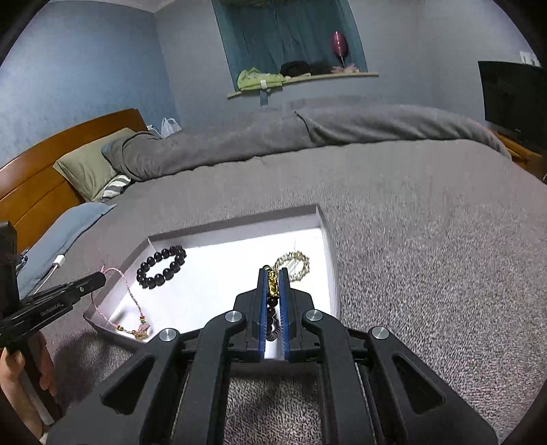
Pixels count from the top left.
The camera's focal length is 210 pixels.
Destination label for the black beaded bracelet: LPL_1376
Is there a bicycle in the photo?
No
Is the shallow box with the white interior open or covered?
Open
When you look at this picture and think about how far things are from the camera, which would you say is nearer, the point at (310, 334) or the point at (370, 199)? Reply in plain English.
The nearer one is the point at (310, 334).
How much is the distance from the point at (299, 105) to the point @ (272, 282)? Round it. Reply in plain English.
Around 115 cm.
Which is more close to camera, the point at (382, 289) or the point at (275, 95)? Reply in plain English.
That would be the point at (382, 289).
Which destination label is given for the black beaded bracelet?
The black beaded bracelet's destination label is LPL_1376.
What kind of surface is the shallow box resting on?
It is resting on a bed with a speckled grey cover.
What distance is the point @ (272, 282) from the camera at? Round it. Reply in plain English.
That's 12 cm.
